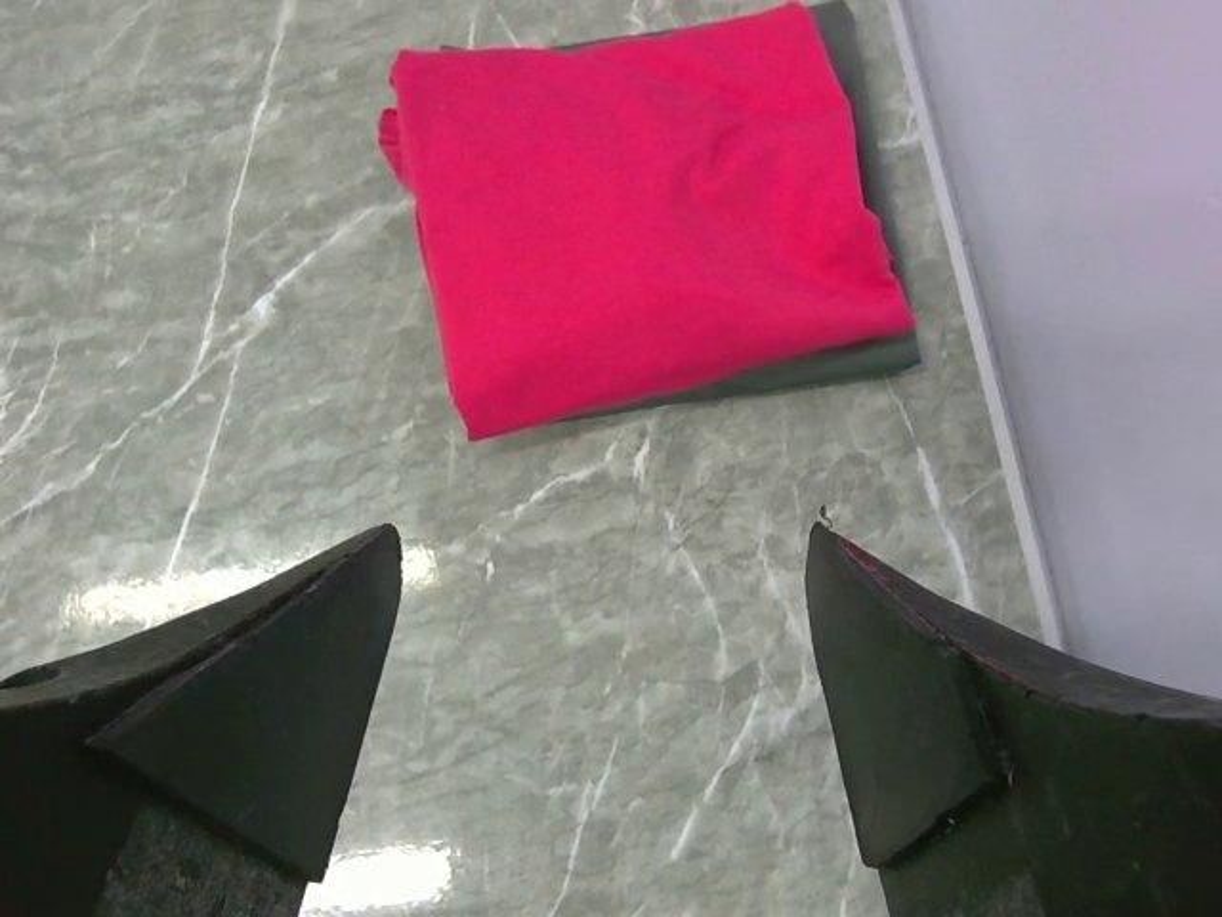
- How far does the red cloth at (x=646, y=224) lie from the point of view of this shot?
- 34.6 cm
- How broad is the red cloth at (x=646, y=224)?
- 21.1 cm
